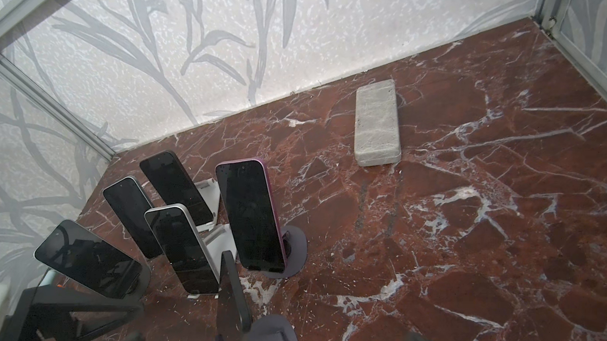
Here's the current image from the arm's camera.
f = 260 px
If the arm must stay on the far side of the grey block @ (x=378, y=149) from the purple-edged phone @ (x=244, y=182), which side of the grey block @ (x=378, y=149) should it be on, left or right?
Right

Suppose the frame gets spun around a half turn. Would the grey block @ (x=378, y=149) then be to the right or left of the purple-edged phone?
Left

